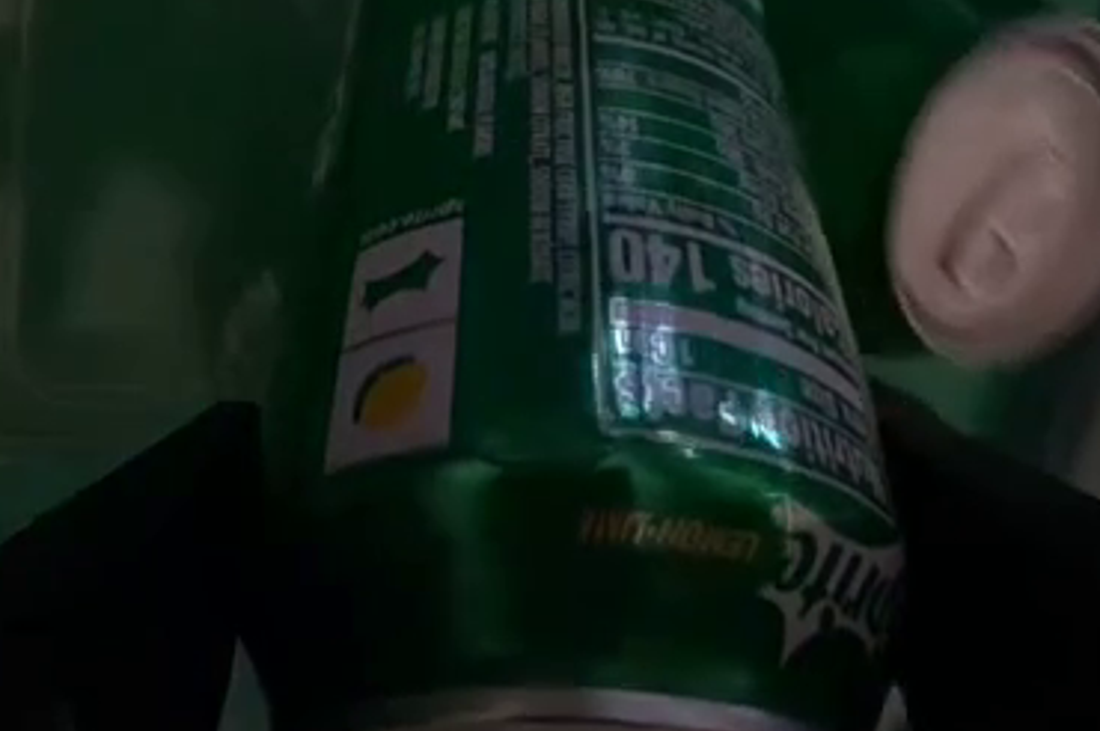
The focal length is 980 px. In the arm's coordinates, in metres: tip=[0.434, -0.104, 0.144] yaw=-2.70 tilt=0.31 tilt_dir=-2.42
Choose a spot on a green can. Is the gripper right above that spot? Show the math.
Green can: at (596, 331)
Spot straight below the gripper: (529, 439)
Offset right in the picture ≈ -0.004 m
Offset up in the picture ≈ 0.021 m
Picture right, in the arm's axes = (cos(yaw), sin(yaw)) = (cos(-2.70), sin(-2.70)) = (-0.904, -0.427)
Picture up, in the arm's axes = (-sin(yaw), cos(yaw)) = (0.427, -0.904)
Move = offset right × picture right + offset up × picture up = -0.004 × (-0.904, -0.427) + 0.021 × (0.427, -0.904) = (0.013, -0.017) m
Target = tip + move = (0.434, -0.104) + (0.013, -0.017) = (0.447, -0.121) m
Distance to move = √(0.013² + (-0.017)²) = 0.021 m
Lined up (within 0.02 m)? 0.021 ≥ 0.02, so no
